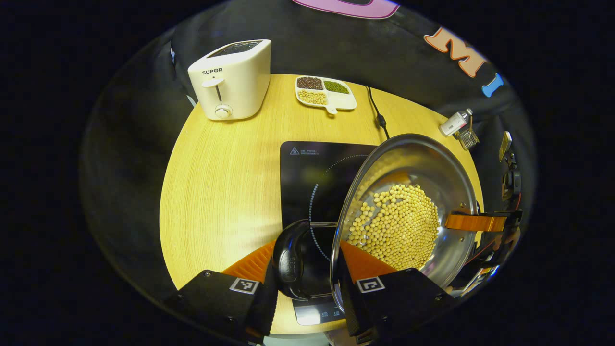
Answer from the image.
> Is it more than 10 cm from the camera to the white toaster @ 233,80? Return a boolean.
true
> Judging from the image, how far is the white toaster @ 233,80 from the black induction cooktop @ 308,182? Report lengths in cm. Leave out the unit.
22.4
> i need the depth for the steel pot @ 408,211
Report lengths in cm. Leave out the unit.
17.7
> What distance separates pixel 202,103 from pixel 186,188? Report lengths in cm. Leave out the unit.
18.2
> Tell me the distance from the camera to the black induction cooktop @ 308,182. Report lengths in cm. Leave out the unit.
19.5
> distance camera pixel 186,188
Report lengths in cm. Leave out the unit.
20.1
> Pixel 202,103 is how far from the camera? Report lengths in cm. Leave out the unit.
21.2
